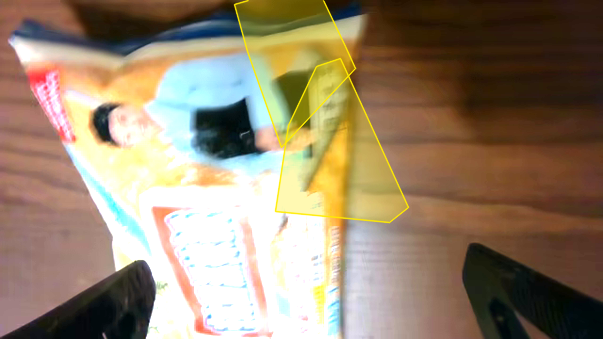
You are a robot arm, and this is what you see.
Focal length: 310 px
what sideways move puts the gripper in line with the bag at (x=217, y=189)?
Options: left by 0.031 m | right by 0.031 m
left by 0.031 m
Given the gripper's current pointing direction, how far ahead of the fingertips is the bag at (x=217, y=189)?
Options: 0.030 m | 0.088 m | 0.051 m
0.030 m
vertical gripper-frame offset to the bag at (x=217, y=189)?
up by 0.016 m
